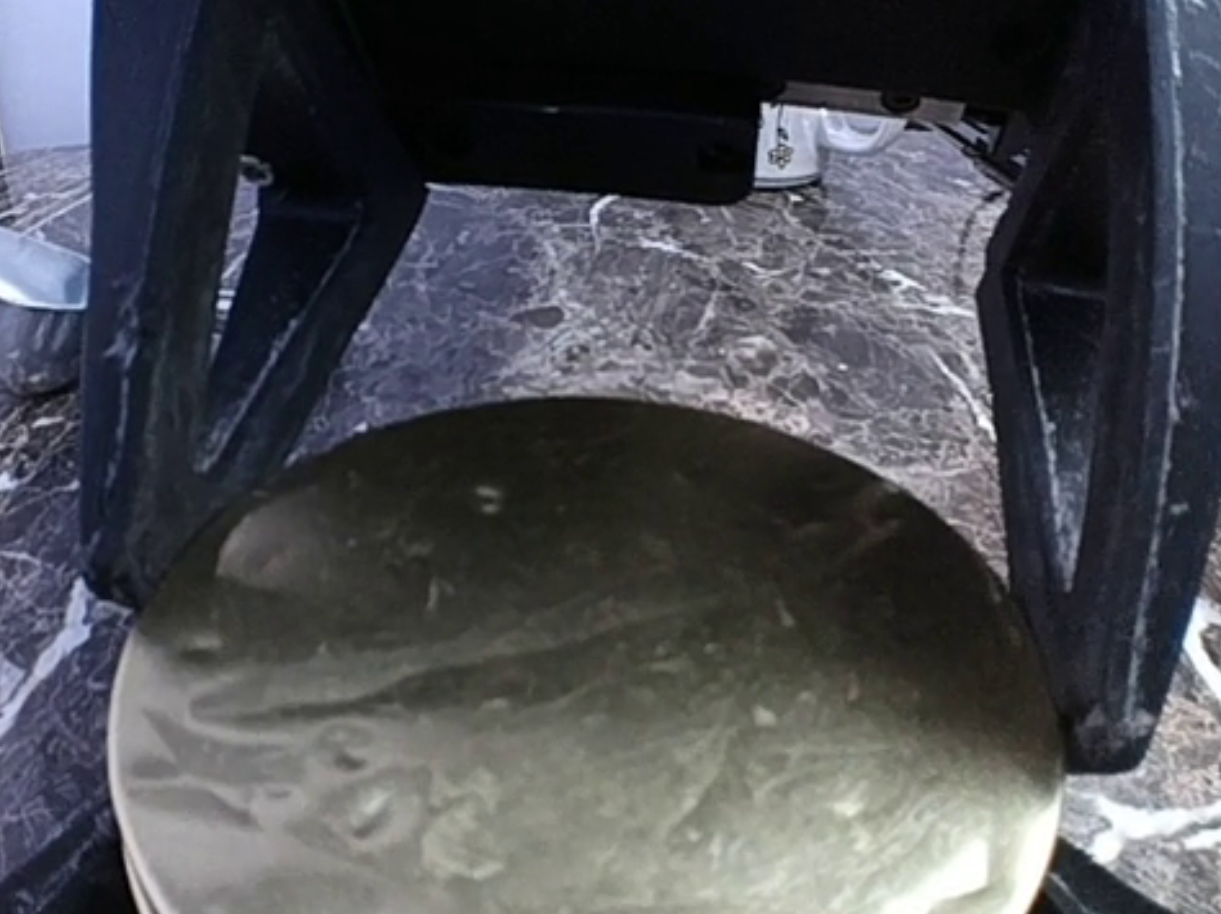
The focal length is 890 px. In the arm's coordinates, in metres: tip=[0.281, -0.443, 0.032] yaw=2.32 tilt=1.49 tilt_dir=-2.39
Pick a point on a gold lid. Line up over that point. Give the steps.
Gold lid: pixel (539, 691)
Spot straight below the gripper: (547, 840)
Gap right in the image ≈ 0.000 m
Gap up in the image ≈ -0.009 m (measured parallel to the ground, though from here the point appears above the landing spot)
Image right, in the arm's axes = (cos(yaw), sin(yaw)) = (cos(2.32), sin(2.32)) = (-0.681, 0.732)
Image up, in the arm's axes = (-sin(yaw), cos(yaw)) = (-0.732, -0.681)
Move = gap right × image right + gap up × image up = 0.000 × (-0.681, 0.732) + (-0.009) × (-0.732, -0.681) = (0.007, 0.006) m
Target = tip + move = (0.281, -0.443) + (0.007, 0.006) = (0.288, -0.437) m
Length of the move = √(0.007² + 0.006²) = 0.009 m
Lined up before the move (within 0.02 m)? 0.009 < 0.02, so yes
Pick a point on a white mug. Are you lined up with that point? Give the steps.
White mug: pixel (797, 135)
Spot straight below the gripper: (547, 840)
Gap right in the image ≈ 0.119 m
Gap up in the image ≈ 0.329 m
Image right, in the arm's axes = (cos(yaw), sin(yaw)) = (cos(2.32), sin(2.32)) = (-0.681, 0.732)
Image up, in the arm's axes = (-sin(yaw), cos(yaw)) = (-0.732, -0.681)
Move = gap right × image right + gap up × image up = 0.119 × (-0.681, 0.732) + 0.329 × (-0.732, -0.681) = (-0.322, -0.137) m
Target = tip + move = (0.281, -0.443) + (-0.322, -0.137) = (-0.041, -0.580) m
Length of the move = √((-0.322)² + (-0.137)²) = 0.350 m
Lined up (within 0.02 m)? 0.350 ≥ 0.02, so no
